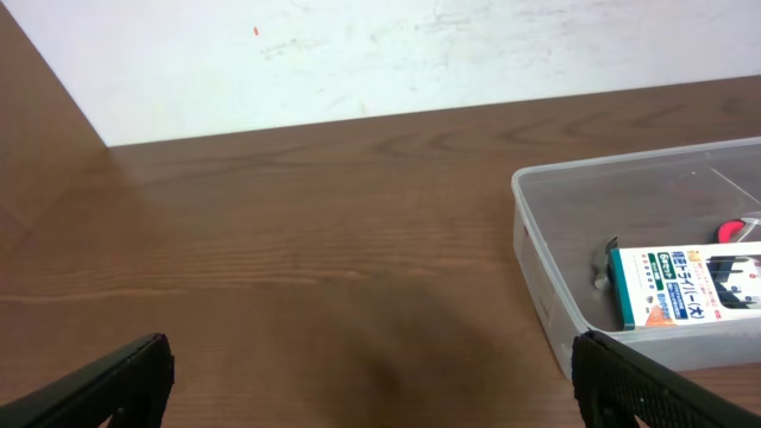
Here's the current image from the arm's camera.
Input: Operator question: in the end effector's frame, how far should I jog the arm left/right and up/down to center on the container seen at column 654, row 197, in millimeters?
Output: right: 300 mm; down: 98 mm
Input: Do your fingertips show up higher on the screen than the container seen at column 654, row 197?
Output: no
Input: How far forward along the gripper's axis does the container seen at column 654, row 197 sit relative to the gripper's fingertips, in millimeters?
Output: 319 mm
